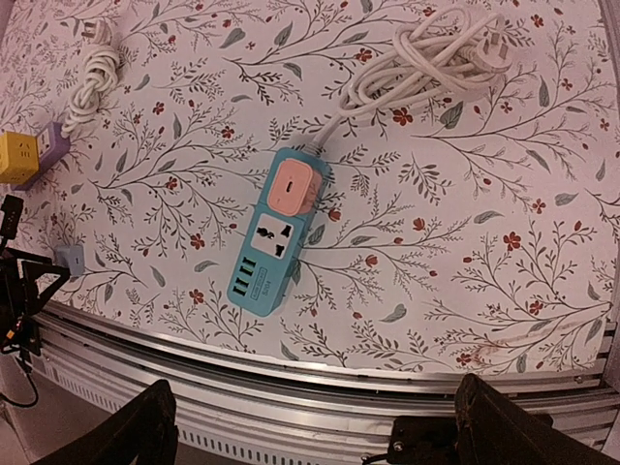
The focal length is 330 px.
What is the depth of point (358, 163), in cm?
30.9
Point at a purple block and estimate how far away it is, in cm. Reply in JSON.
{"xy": [52, 145], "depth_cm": 36.0}
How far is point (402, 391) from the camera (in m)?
0.321
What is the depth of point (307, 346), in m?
0.333
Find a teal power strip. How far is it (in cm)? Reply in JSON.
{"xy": [274, 237], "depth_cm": 30.0}
